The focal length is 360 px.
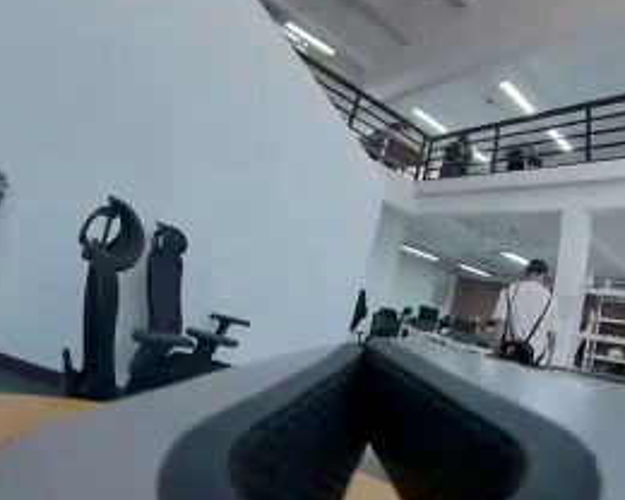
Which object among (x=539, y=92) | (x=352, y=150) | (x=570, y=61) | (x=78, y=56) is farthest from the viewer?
(x=539, y=92)

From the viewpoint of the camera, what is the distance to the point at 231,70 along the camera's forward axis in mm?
2336

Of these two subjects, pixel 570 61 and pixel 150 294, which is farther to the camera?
pixel 570 61

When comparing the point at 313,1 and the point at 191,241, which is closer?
the point at 191,241

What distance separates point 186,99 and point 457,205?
12.841ft

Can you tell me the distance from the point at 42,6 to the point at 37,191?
3.589 feet

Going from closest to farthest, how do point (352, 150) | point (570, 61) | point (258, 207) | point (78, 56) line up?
point (78, 56) → point (258, 207) → point (352, 150) → point (570, 61)

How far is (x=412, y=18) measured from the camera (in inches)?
235.08

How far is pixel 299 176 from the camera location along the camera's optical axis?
2.717 m

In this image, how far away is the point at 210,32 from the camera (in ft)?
7.245

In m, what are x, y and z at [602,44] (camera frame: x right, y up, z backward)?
(4.678, 3.132, -4.097)

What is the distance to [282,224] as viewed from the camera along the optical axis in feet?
8.798

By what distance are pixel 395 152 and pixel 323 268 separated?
346.4 centimetres

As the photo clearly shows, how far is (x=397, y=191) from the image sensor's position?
5.367m

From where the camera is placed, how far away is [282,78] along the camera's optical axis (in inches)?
100.89

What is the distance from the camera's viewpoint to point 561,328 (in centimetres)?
313.3

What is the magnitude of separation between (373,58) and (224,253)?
6.953 m

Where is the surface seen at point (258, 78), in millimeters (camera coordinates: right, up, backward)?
(-424, 1231, -2452)

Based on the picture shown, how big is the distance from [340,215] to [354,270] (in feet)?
1.617

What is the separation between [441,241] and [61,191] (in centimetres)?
620.1

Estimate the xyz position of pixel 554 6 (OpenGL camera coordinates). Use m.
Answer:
(3.657, 3.586, -3.925)

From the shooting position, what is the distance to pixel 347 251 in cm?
303.1

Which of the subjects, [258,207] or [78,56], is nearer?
[78,56]
